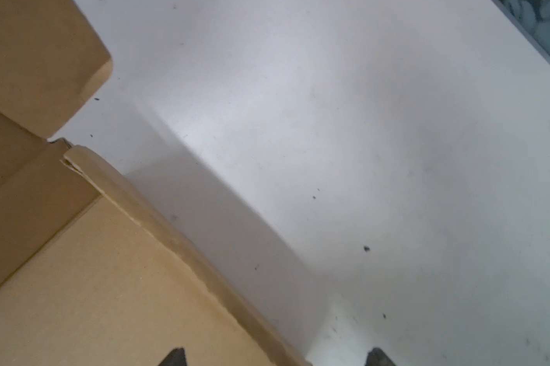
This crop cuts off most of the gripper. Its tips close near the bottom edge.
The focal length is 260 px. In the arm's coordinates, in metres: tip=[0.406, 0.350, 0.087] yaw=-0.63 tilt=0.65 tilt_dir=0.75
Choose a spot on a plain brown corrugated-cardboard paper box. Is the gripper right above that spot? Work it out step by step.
Plain brown corrugated-cardboard paper box: at (59, 288)
Spot straight below the gripper: (258, 318)
Gap right in the image ~ -0.117 m
Gap up in the image ~ 0.019 m
Image right, in the arm's axes = (cos(yaw), sin(yaw)) = (cos(-0.63), sin(-0.63)) = (0.808, -0.589)
Image up, in the arm's axes = (-sin(yaw), cos(yaw)) = (0.589, 0.808)
Move = gap right * image right + gap up * image up = -0.117 * (0.808, -0.589) + 0.019 * (0.589, 0.808) = (-0.083, 0.084) m
Goal = tip + move = (0.406, 0.350) + (-0.083, 0.084) = (0.323, 0.434) m
Distance to move = sqrt((-0.083)**2 + 0.084**2) = 0.118 m
Lined up (within 0.02 m)? 0.118 >= 0.02, so no
